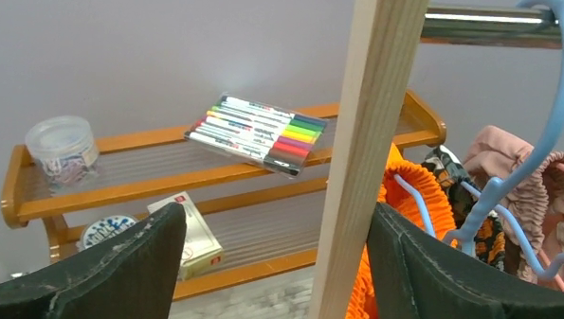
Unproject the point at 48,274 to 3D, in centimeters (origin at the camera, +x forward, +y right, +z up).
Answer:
(8.4, -4.7, -2.3)

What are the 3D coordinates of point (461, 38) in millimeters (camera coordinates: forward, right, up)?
(108, 49, 33)

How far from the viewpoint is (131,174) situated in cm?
45.3

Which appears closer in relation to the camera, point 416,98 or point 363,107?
point 363,107

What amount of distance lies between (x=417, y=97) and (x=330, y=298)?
1.491 ft

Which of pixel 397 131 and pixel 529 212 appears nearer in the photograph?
pixel 529 212

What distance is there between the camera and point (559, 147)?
0.744 metres

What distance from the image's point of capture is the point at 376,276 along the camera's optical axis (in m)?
0.128

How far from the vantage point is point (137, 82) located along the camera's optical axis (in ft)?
1.686

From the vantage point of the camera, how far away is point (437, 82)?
0.595m

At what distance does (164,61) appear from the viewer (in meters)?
0.503

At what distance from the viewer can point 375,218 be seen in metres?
0.130

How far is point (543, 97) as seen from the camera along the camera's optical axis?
25.81 inches

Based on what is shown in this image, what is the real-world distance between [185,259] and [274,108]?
8.39 inches

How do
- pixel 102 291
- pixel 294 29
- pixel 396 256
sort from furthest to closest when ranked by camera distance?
pixel 294 29, pixel 396 256, pixel 102 291

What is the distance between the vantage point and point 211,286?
49.3 cm

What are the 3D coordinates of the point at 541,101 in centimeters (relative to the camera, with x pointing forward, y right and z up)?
(66.0, 43.2, 9.6)

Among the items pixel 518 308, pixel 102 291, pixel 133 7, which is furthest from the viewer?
pixel 133 7

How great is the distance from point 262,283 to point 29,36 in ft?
1.549

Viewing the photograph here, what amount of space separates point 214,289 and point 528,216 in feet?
1.143

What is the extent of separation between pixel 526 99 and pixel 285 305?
0.514 meters

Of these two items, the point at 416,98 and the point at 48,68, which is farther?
the point at 416,98

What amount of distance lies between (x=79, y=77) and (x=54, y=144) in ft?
0.401
